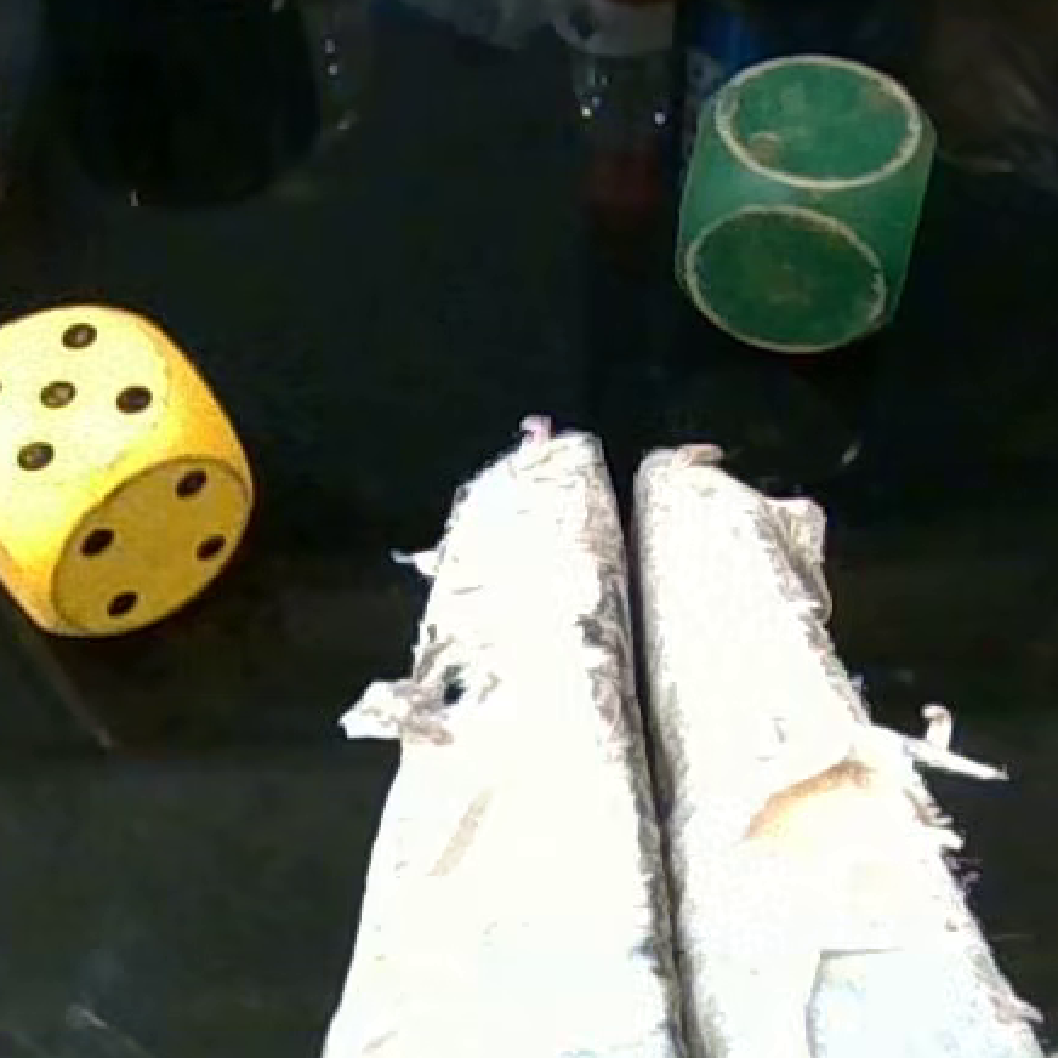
Q: For my lab report, what is the width of the dark green die located at (x=804, y=202)?
[A] 4.1 in [B] 8.3 in [C] 16.8 in [D] 2.0 in
A: [D]
Q: In this picture, how far from the camera is the yellow die located at (x=90, y=469)?
[A] 5.3 in [B] 11.5 in
A: [B]
